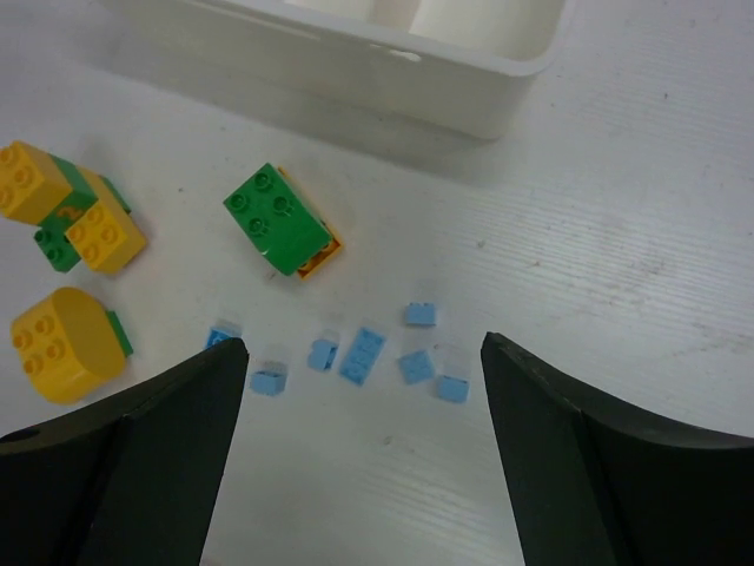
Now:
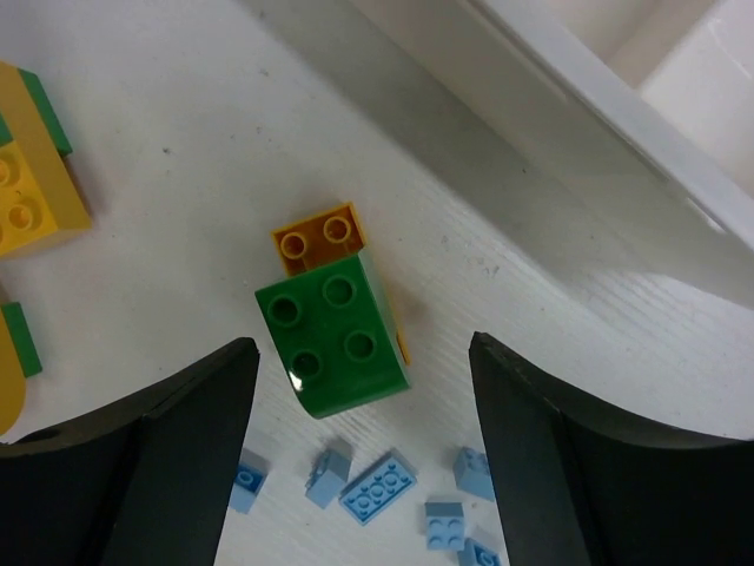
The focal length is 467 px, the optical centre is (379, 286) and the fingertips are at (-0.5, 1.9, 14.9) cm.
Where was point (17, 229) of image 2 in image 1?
[105, 242]
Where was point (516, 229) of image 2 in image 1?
[389, 152]
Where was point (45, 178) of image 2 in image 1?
[117, 216]
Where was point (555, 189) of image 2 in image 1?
[399, 119]
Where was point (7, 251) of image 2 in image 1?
[102, 261]
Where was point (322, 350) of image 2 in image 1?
[263, 215]
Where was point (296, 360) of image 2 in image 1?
[250, 223]
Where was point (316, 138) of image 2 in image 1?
[258, 150]
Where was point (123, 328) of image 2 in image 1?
[176, 305]
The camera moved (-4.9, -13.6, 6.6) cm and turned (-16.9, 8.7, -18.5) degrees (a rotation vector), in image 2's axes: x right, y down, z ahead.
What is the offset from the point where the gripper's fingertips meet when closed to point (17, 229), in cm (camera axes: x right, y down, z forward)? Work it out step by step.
In image 1: (105, 242)
Lens distortion: small
With the camera's turn undone = (105, 242) rotated by (16.9, -8.7, 18.5) degrees = (22, -40)
Shift in y = -40 − 229 = -269 px
Pixels from centre = -40 − 286 = -326 px
Depth = (focal length × move down − pixels from centre × move ahead) / shift = (467 × (-13.6) − (-326) × 6.6) / (-269) = (-6351.2 − (-2151.6)) / (-269) = -4199.6 / (-269) = 15.6 cm
Right of the camera ≈ -12.3 cm
Down from the camera ≈ -1.9 cm
From the fingertips = (right, down, depth) − fingertips = (-12.3, -1.9, 15.6) − (-0.5, 1.9, 14.9) = (-11.8, -3.8, 0.7) cm
Between the fingers? no
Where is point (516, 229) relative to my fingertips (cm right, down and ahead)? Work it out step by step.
In image 1: (389, 152)
Lens distortion: small
With the camera's turn undone = (389, 152) rotated by (16.9, -8.7, 18.5) degrees = (388, -14)
Shift in y = -14 − 229 = -243 px
Pixels from centre = -14 − 286 = -300 px
Depth = (focal length × move down − pixels from centre × move ahead) / shift = (467 × (-13.6) − (-300) × 6.6) / (-243) = (-6351.2 − (-1980)) / (-243) = -4371.2 / (-243) = 18.0 cm
Right of the camera = (x − centre x) × depth / focal length = (516 − 379) × 18.0 / 467 = 5.3 cm
Down from the camera = (y − centre y) × depth / focal length = (229 − 286) × 18.0 / 467 = -2.2 cm
From the fingertips = (right, down, depth) − fingertips = (5.3, -2.2, 18.0) − (-0.5, 1.9, 14.9) = (5.8, -4.1, 3.1) cm
Between the fingers? no
